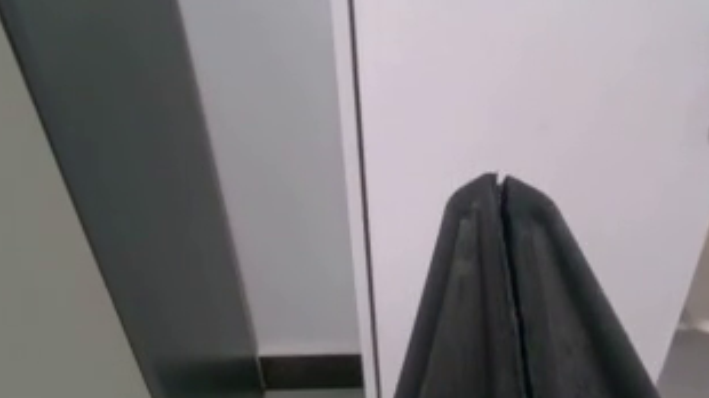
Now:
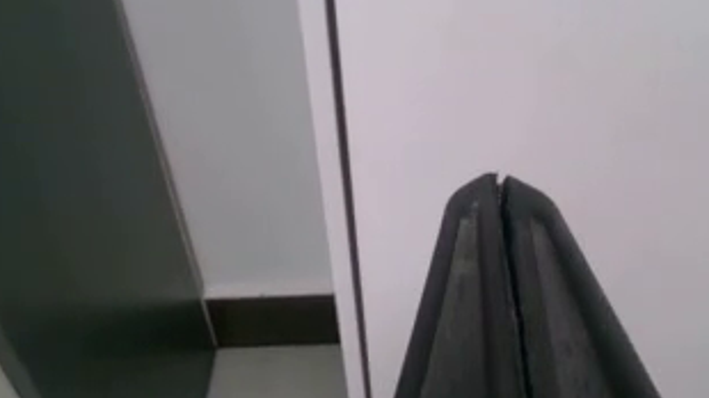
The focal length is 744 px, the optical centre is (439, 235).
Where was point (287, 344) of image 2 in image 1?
[320, 387]
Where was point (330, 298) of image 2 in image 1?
[351, 355]
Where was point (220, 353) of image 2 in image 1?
[268, 393]
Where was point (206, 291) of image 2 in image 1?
[259, 350]
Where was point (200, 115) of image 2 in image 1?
[264, 235]
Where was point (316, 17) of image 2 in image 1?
[361, 263]
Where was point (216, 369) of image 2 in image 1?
out of view
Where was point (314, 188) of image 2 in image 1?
[342, 282]
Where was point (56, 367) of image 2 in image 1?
out of view
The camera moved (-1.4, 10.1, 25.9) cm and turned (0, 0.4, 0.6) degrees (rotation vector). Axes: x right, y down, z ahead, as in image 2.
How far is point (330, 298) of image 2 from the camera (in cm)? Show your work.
Same point in image 1: (351, 355)
Lens distortion: small
Without the rotation = (351, 355) rotated by (0, -0.4, -0.6) degrees = (347, 356)
Disparity in y = 356 - 298 = 58 px
Pixels from centre = 356 - 235 = 121 px
Depth = (focal length * move down - pixels from centre * move ahead) / disparity = (744 * 10.1 - 121 * 25.9) / 58 = (7514.4 - 3133.9) / 58 = 4380.5 / 58 = 75.5 cm
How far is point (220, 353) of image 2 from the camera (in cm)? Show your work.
Same point in image 1: (268, 393)
Lens distortion: small
Without the rotation = (268, 393) rotated by (0, -0.4, -0.6) degrees = (264, 395)
Disparity in x = 264 - 220 = 44 px
Pixels from centre = 264 - 439 = -175 px
Depth = (focal length * move right - pixels from centre * move ahead) / disparity = (744 * (-1.4) - (-175) * 25.9) / 44 = (-1041.6 - (-4532.5)) / 44 = 3490.9 / 44 = 79.3 cm
